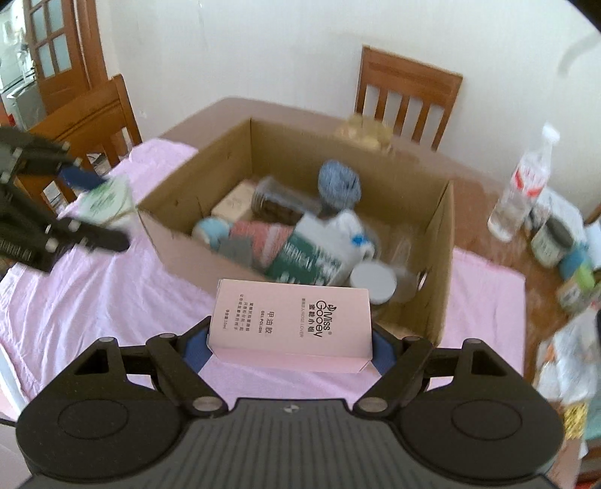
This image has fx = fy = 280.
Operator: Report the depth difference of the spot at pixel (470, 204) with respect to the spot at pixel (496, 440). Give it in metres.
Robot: 0.39
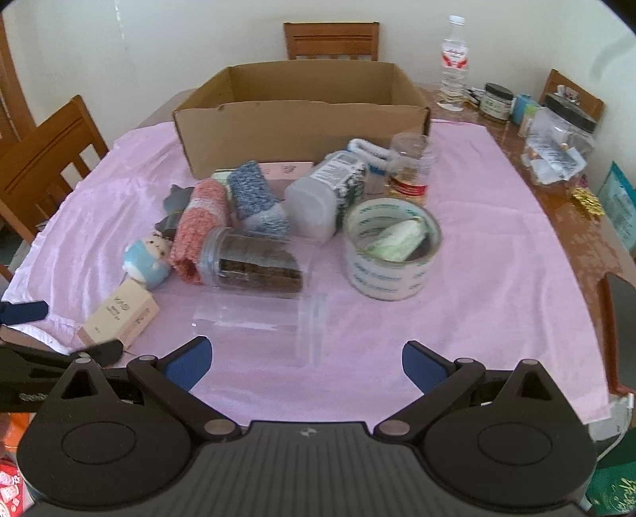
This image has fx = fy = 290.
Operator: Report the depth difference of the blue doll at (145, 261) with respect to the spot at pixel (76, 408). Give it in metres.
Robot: 0.18
